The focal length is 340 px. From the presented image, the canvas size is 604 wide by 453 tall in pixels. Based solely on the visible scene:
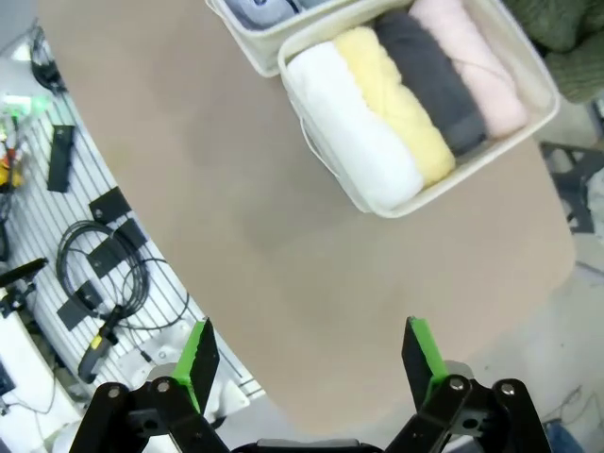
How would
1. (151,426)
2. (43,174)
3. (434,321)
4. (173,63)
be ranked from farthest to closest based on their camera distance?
(43,174) → (434,321) → (173,63) → (151,426)

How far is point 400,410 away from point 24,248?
170.1 centimetres

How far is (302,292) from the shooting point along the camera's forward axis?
0.504 metres

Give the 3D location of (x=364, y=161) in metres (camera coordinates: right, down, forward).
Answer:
(0.067, -0.078, 0.359)

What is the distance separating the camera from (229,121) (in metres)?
0.464

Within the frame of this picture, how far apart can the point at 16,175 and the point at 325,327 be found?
79.0 cm

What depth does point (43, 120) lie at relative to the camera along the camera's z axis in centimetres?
59.7

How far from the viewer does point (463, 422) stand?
3.34 inches

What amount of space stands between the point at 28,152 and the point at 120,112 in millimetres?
395

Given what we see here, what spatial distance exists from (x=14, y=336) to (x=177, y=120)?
69.9cm

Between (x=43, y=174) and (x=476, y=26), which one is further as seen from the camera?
(x=43, y=174)

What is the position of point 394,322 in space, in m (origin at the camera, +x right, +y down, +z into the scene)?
(0.144, 0.136, 0.508)

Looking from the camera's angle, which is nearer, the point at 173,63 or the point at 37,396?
the point at 173,63

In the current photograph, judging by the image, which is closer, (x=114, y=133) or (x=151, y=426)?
(x=151, y=426)

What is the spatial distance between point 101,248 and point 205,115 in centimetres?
38.6

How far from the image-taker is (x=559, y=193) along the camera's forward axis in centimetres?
103.2

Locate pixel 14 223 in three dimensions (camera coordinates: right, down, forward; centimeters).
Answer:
(-72.9, -2.9, 64.9)

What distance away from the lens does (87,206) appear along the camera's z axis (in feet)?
2.085

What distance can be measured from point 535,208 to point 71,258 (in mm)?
922

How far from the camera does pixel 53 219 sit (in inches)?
25.34

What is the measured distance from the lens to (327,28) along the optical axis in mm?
324

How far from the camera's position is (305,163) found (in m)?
0.472

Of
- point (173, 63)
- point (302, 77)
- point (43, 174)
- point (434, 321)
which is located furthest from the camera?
point (43, 174)
